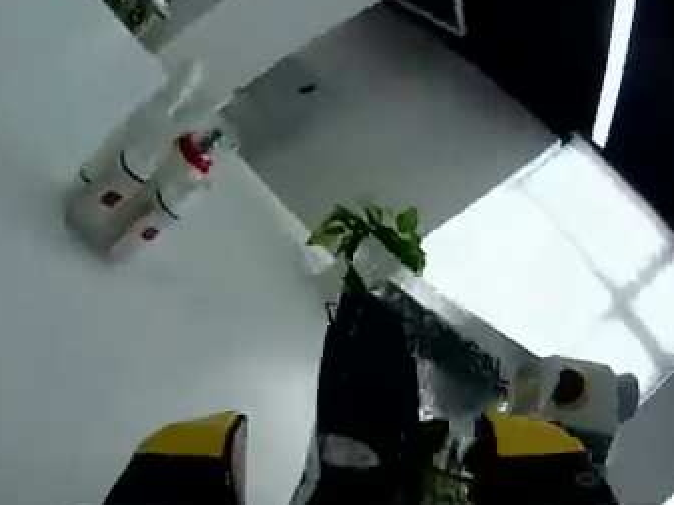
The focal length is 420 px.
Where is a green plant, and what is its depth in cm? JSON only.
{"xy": [397, 228], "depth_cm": 133.0}
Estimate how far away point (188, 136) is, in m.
0.352
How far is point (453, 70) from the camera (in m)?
3.223
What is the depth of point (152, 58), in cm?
99.3
